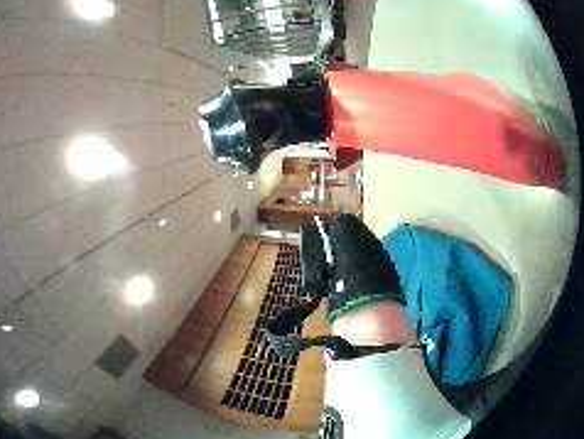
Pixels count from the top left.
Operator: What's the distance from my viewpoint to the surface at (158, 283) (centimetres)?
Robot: 249.4 cm.
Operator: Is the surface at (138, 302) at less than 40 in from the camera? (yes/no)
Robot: No.
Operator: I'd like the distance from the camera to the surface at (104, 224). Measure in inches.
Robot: 57.2 in.
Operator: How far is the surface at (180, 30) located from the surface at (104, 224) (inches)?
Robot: 119.5 in.
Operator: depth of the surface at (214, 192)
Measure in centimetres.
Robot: 377.3 cm.
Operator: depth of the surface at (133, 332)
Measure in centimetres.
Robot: 201.3 cm.
